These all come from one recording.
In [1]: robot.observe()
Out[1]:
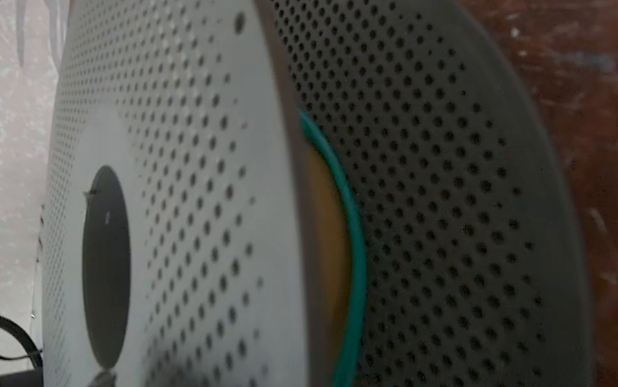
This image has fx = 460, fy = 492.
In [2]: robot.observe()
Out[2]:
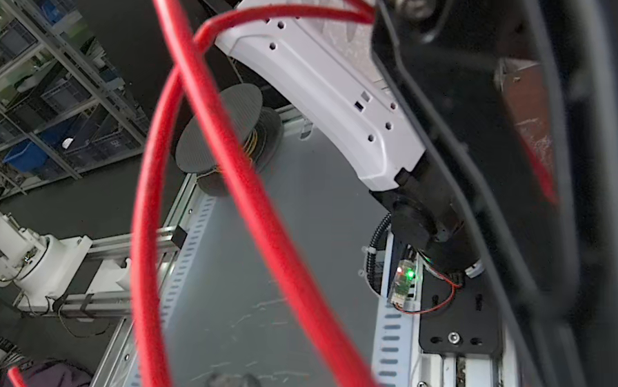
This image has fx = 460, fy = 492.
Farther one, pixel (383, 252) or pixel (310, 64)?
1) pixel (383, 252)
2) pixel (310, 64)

1

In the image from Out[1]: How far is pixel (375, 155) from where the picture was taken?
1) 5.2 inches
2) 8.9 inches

1

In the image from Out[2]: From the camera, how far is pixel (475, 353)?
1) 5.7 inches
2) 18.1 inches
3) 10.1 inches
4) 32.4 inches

2

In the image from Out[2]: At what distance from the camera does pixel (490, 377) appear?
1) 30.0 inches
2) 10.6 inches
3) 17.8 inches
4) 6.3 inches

3

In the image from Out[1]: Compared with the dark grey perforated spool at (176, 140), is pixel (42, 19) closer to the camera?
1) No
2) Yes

1

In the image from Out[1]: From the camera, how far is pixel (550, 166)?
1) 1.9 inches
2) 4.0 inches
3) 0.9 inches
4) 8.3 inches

2

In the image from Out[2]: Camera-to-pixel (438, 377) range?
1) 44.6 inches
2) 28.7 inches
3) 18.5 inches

3

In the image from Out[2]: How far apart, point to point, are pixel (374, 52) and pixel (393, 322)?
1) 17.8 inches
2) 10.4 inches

1

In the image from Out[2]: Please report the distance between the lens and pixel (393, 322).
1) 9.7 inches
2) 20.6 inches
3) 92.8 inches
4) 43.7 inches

2

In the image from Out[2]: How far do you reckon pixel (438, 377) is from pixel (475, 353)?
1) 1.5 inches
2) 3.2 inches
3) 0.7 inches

1

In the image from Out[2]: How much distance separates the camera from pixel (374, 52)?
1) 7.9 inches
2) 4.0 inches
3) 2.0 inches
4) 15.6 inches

2

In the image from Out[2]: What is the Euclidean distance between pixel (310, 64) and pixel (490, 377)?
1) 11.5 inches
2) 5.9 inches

1

